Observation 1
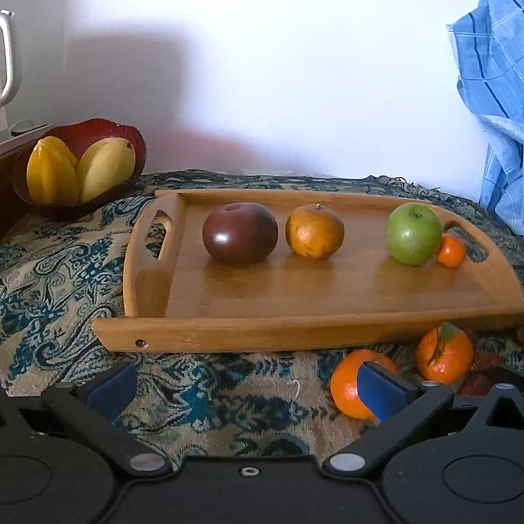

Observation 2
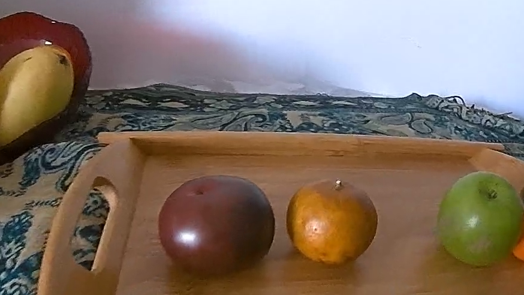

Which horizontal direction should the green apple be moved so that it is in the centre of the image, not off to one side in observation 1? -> left
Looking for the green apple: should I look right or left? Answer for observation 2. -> right
